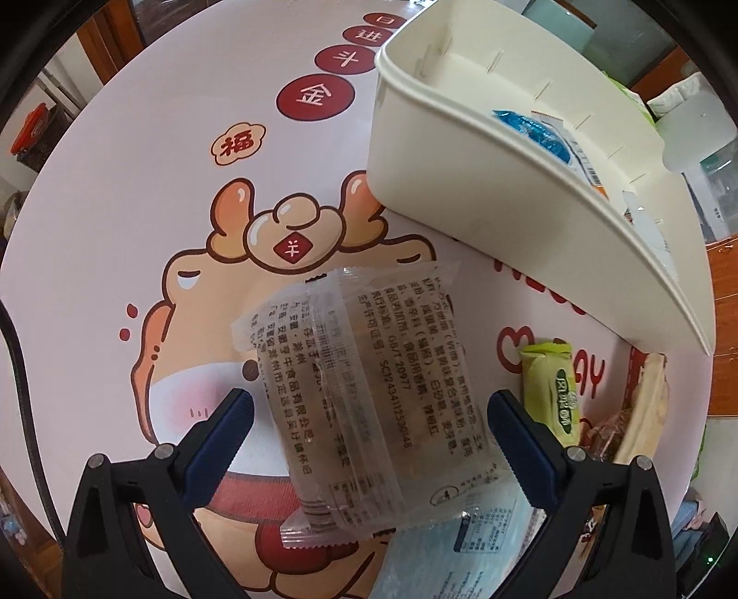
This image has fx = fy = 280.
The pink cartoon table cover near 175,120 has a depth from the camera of 14.2 centimetres.
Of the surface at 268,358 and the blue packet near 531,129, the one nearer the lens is the surface at 268,358.
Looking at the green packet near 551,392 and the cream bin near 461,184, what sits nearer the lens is the cream bin.
